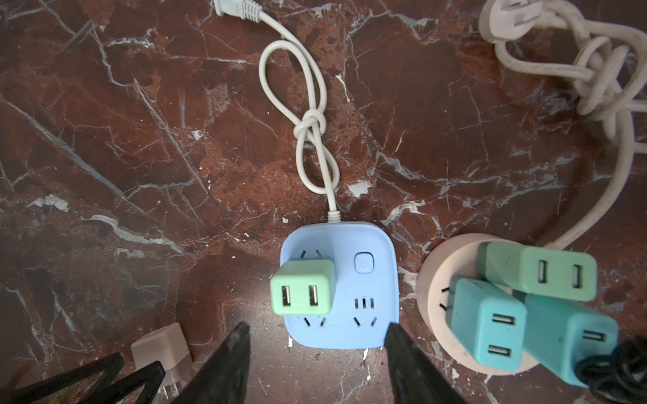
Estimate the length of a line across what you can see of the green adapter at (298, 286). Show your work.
True size ≈ 4.2 cm
Edges: (270, 287), (335, 286)
Size in pixels = √((335 - 270)² + (287 - 286)²) = 65 px
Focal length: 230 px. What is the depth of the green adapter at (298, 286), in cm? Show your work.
Depth = focal length · true size / size in pixels = 230 · 4.2 / 65 = 14.9 cm
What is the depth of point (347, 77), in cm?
21.7
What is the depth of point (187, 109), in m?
0.237
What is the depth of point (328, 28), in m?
0.218
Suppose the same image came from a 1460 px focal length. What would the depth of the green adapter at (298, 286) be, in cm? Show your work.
Depth = focal length · true size / size in pixels = 1460 · 4.2 / 65 = 94.3 cm
